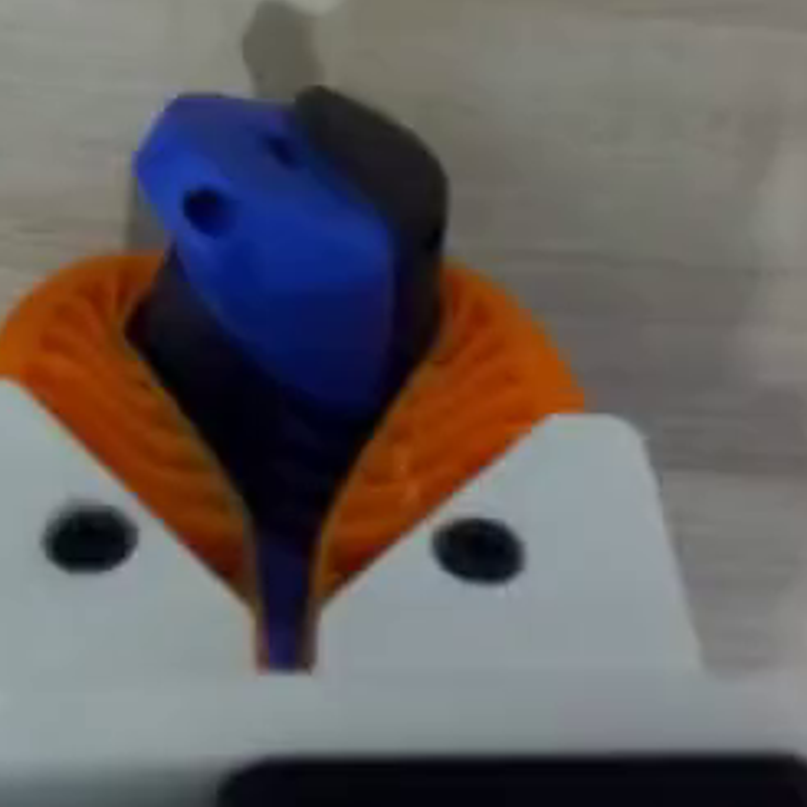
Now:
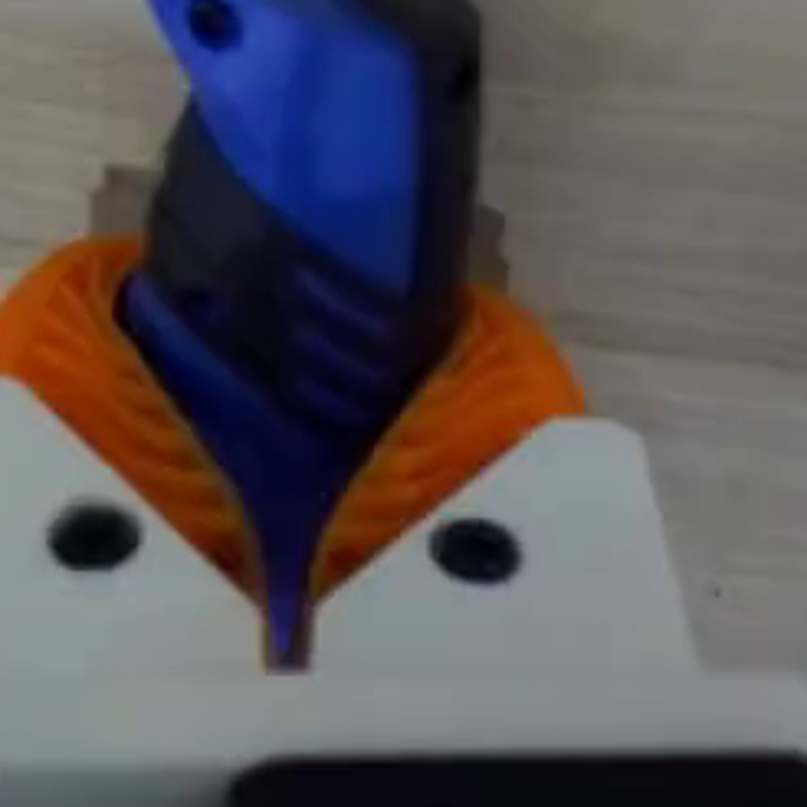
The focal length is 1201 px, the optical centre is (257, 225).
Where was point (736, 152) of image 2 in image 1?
[542, 284]
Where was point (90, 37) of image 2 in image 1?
[28, 210]
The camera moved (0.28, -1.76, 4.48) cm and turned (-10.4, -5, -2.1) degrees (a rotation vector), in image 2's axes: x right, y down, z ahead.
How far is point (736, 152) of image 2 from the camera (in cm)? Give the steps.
Match in image 1: (542, 284)
Lens distortion: small
With the camera's turn undone = (542, 284) rotated by (10.4, 5, 2.1) degrees = (660, 76)
Parallax in x = 660 − 736 = -76 px
Pixels from centre = 660 − 257 = 403 px
Depth = (focal length × move right − pixels from centre × move ahead) ÷ parallax = (1201 × 0.28 − 403 × 4.48) ÷ (-76) = (336.28 − 1805.44) ÷ (-76) = -1469.16 ÷ (-76) = 19.3 cm
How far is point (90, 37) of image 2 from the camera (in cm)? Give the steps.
Match in image 1: (28, 210)
Lens distortion: small
With the camera's turn undone = (28, 210) rotated by (10.4, 5, 2.1) degrees = (137, -16)
Parallax in y = -16 − 37 = -53 px
Pixels from centre = -16 − 225 = -241 px
Depth = (focal length × move down − pixels from centre × move ahead) ÷ parallax = (1201 × (-1.76) − (-241) × 4.48) ÷ (-53) = (-2113.76 − (-1079.68)) ÷ (-53) = -1034.08 ÷ (-53) = 19.5 cm
